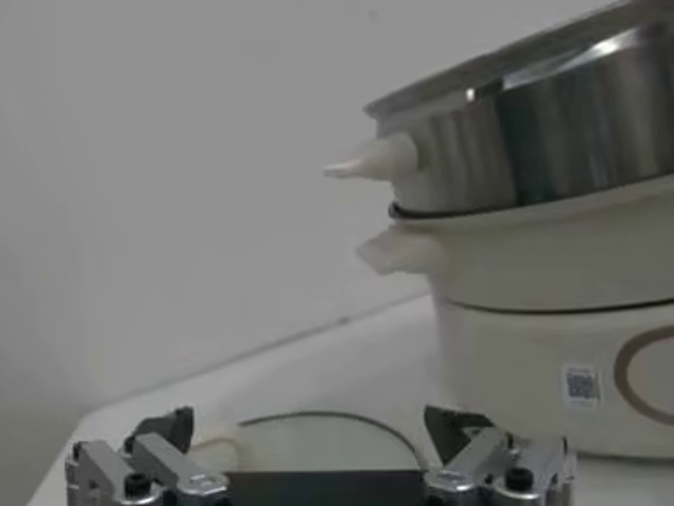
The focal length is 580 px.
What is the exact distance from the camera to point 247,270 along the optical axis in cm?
66.9

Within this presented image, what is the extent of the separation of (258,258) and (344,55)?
0.244 metres

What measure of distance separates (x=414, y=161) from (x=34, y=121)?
0.468 meters

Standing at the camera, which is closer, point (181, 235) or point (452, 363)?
point (452, 363)

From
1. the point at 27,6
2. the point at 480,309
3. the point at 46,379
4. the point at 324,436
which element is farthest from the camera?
the point at 46,379

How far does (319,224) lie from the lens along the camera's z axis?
67.7 cm

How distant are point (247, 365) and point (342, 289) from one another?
0.470 ft

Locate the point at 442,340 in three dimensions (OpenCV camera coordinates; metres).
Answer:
(0.067, 0.057, 0.379)

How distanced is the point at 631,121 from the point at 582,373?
0.119 m

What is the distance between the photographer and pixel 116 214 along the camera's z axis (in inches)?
24.78

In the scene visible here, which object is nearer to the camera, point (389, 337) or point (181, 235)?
point (389, 337)

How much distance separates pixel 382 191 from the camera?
2.248ft

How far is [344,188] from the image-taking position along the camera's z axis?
2.218 ft

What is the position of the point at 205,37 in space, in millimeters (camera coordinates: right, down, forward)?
(-142, -230, 621)

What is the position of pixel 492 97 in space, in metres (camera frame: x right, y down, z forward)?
(0.071, -0.072, 0.281)

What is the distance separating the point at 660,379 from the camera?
27.9 cm

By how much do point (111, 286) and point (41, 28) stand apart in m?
0.282

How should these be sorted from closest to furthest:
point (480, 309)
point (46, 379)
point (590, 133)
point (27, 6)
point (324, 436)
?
point (590, 133) → point (480, 309) → point (324, 436) → point (27, 6) → point (46, 379)

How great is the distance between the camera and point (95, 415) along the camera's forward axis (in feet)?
2.075

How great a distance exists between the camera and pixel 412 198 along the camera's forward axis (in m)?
0.342

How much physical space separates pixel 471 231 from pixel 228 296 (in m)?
0.414

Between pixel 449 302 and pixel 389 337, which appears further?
pixel 389 337

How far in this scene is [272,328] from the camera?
0.685 m
